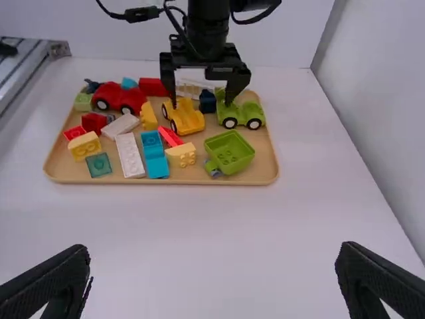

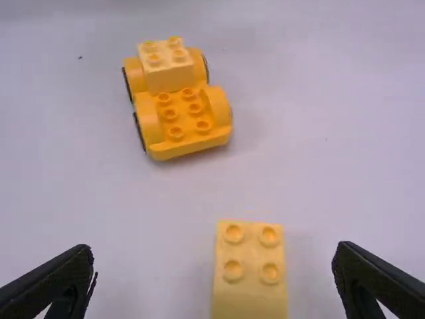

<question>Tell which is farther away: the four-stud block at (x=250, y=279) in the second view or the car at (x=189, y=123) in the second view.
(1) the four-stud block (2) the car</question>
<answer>2</answer>
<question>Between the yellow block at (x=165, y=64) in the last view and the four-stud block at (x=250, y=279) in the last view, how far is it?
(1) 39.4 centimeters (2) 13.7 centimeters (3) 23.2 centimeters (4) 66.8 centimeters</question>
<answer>2</answer>
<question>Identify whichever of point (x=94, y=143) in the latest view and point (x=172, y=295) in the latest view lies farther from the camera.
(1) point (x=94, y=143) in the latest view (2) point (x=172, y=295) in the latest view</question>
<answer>1</answer>
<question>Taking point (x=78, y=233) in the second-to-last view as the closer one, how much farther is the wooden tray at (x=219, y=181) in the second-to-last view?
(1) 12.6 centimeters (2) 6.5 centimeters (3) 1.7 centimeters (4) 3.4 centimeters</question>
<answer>2</answer>
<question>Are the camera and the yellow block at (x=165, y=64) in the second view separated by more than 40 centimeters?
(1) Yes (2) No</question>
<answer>2</answer>
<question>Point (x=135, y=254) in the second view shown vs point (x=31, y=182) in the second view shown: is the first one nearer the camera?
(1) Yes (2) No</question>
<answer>1</answer>
